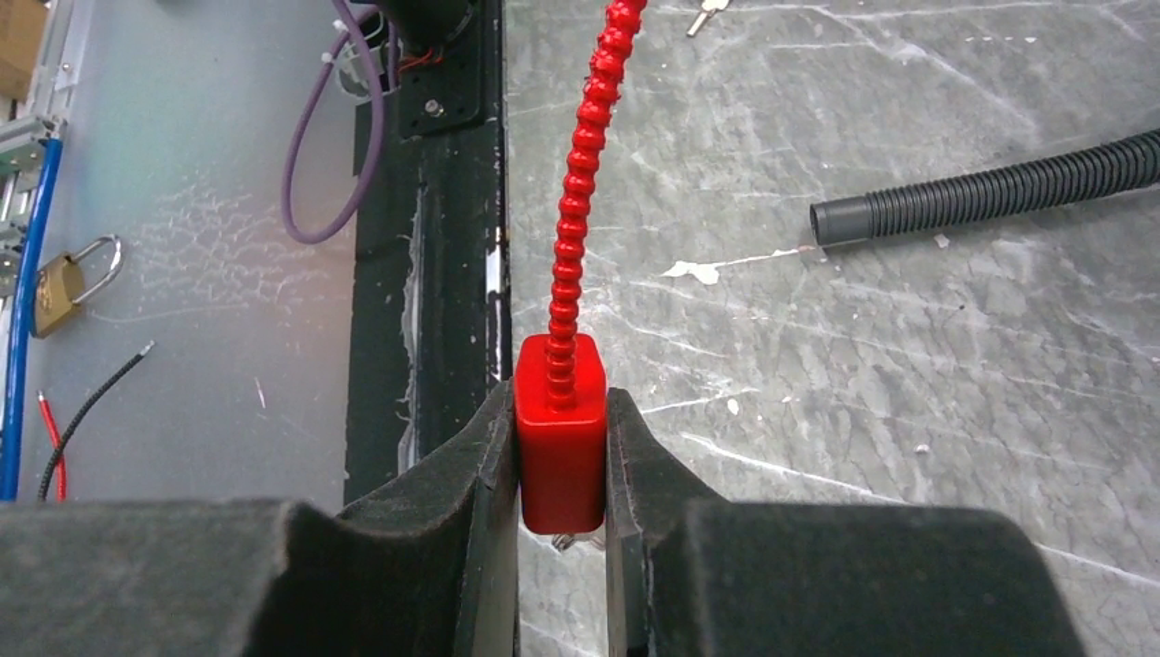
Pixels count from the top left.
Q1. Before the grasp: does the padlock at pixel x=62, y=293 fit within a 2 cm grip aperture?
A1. no

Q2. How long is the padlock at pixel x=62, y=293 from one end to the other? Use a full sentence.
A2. The real-world length of the padlock at pixel x=62, y=293 comes to approximately 10 cm.

